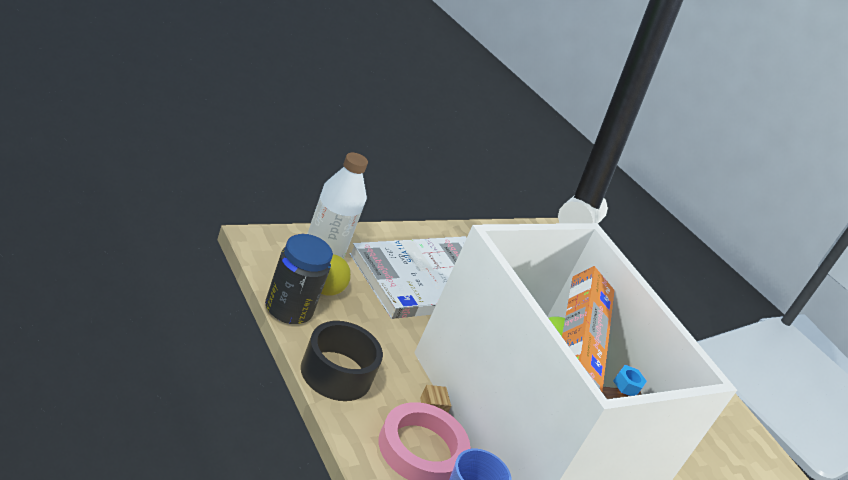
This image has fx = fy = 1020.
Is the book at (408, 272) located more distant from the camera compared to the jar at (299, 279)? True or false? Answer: true
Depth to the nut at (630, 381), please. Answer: I'd estimate 4 ft.
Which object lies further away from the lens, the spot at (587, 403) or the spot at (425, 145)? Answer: It's the spot at (425, 145).
